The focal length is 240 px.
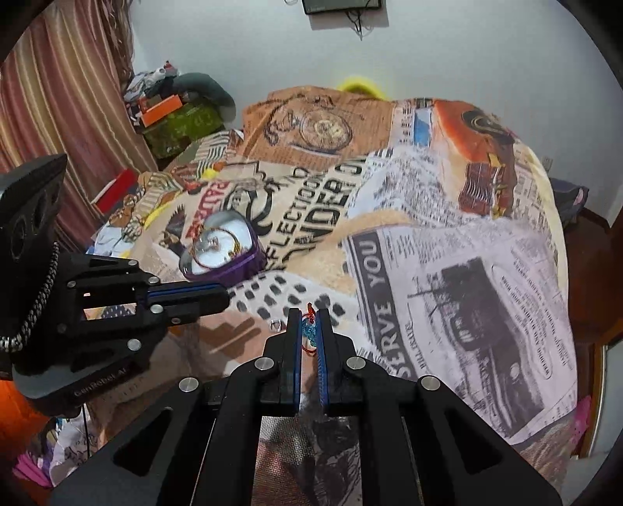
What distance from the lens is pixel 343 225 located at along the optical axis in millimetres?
262

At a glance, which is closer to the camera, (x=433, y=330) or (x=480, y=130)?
(x=433, y=330)

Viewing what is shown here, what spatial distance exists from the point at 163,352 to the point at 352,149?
529mm

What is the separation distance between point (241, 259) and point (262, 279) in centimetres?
4.6

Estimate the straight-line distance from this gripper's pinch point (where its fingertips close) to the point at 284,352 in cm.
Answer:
4.2

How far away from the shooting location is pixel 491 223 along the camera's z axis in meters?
0.234

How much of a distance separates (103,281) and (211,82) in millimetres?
1657

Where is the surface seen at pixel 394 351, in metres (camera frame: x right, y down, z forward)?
(0.068, 0.070, 0.162)

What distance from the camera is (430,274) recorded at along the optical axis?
0.653ft

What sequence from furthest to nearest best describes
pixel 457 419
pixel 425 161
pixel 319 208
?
pixel 425 161, pixel 319 208, pixel 457 419

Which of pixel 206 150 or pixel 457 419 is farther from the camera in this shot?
pixel 206 150

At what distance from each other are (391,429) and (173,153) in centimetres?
183.9

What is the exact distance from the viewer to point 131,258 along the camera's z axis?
0.368m

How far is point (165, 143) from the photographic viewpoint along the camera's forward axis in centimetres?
135.9

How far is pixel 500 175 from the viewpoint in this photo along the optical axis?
1.132 feet

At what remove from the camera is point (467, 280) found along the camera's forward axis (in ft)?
0.620

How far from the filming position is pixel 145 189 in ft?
2.822

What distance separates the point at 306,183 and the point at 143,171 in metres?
1.799

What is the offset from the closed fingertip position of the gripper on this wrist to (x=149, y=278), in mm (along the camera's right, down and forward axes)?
(-103, -22, 6)

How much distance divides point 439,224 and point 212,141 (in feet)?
3.548

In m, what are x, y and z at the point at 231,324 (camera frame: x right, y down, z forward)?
(-0.059, 0.054, 0.186)

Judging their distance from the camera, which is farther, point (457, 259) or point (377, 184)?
point (377, 184)

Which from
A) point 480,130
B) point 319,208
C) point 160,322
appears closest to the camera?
point 160,322

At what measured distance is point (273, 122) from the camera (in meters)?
0.525

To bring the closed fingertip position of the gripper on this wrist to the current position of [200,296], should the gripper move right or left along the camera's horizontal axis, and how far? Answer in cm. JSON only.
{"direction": "left", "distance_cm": 6.3}

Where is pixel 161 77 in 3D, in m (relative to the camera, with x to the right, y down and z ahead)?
(-0.946, -1.201, 1.046)

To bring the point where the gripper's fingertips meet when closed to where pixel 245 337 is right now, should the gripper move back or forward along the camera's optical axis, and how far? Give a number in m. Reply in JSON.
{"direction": "forward", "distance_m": 0.048}
